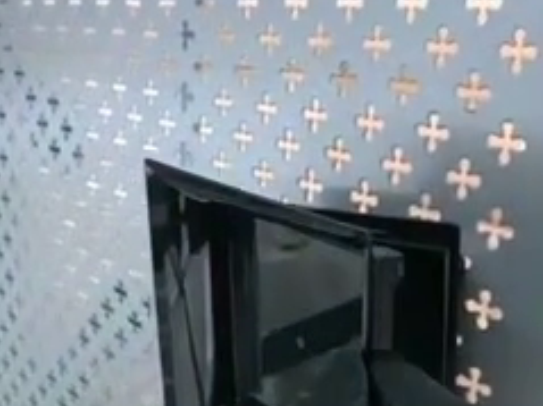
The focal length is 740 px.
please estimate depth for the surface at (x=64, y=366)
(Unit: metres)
Approximately 0.274m.
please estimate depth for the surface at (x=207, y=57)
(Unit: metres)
Approximately 0.193m.
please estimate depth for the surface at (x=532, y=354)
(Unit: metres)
Approximately 0.132m.
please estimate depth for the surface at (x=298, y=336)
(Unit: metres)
Approximately 0.157m.
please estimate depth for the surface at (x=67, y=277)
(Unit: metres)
Approximately 0.263m.
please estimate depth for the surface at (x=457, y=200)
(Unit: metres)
Approximately 0.141m.
